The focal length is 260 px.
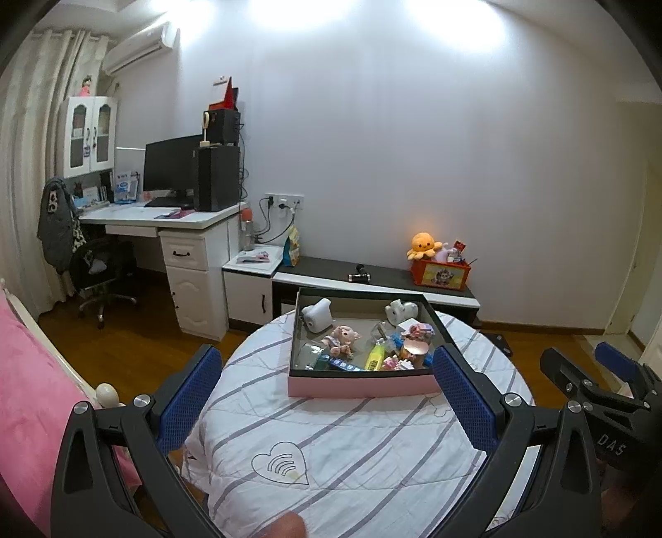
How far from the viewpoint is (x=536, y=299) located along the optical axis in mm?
1527

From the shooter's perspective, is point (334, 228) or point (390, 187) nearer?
point (390, 187)

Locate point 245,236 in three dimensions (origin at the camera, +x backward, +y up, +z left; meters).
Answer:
(-1.520, 0.222, 0.493)

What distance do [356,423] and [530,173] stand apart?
1826 mm

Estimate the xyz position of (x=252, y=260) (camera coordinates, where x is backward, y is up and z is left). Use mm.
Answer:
(-1426, 68, 416)

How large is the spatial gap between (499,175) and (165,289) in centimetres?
260.9

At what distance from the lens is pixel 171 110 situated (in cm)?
134.8

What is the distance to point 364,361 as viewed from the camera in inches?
16.64

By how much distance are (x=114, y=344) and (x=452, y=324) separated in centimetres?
178.6

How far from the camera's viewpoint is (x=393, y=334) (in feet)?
1.536

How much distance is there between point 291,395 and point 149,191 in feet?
6.503

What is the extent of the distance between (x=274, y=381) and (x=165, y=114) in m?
2.015

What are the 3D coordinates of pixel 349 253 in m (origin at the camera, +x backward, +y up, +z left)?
(-1.617, 0.117, -0.160)

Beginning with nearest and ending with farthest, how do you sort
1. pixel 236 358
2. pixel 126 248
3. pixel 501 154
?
pixel 236 358, pixel 501 154, pixel 126 248

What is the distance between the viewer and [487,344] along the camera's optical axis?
1.530 feet

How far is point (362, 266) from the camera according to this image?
1.497m

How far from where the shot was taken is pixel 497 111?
1090mm

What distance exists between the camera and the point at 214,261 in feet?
4.123

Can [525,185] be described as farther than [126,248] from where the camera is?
No

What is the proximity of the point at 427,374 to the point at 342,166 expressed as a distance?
132.1 centimetres

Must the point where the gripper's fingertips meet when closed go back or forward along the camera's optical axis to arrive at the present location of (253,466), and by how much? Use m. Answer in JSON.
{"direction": "forward", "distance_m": 0.100}

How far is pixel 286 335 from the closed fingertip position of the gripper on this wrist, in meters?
0.361

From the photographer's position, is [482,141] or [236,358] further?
[482,141]

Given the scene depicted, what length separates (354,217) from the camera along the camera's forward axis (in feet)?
4.999

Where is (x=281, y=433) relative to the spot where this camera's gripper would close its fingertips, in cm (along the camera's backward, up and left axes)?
(-15.1, -17.6, 5.6)

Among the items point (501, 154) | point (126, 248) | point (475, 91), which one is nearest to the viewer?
point (475, 91)

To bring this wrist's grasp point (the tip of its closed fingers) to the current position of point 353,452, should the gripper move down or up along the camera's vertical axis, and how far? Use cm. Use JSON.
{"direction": "down", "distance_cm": 19.4}
